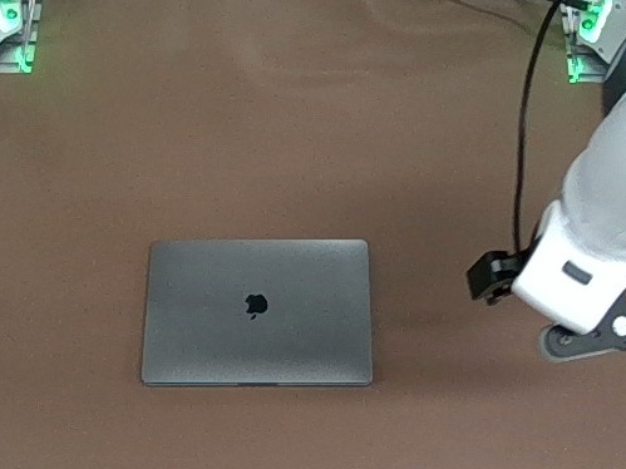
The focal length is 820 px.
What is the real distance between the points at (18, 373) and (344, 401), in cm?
43.9
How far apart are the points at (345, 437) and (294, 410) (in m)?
0.076
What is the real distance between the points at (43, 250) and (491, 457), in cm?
67.9
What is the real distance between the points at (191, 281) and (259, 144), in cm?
24.5
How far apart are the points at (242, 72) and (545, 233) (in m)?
0.789
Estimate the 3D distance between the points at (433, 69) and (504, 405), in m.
0.535
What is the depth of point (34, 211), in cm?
117.7
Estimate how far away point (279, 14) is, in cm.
126.8
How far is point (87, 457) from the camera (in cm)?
106.1
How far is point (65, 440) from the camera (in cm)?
106.8
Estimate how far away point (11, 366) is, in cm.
110.2
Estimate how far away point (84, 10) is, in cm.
128.7
